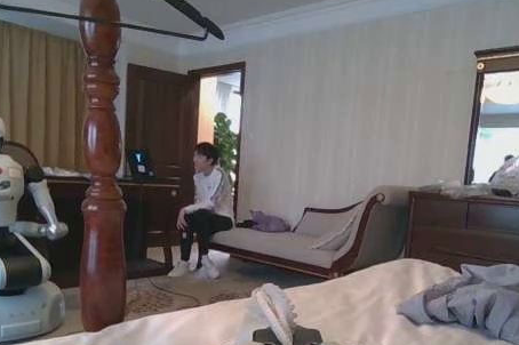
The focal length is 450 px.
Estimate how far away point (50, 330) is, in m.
2.352
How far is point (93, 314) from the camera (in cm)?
96.3
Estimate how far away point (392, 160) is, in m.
3.721
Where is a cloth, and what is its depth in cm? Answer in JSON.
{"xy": [214, 195], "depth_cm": 399.5}
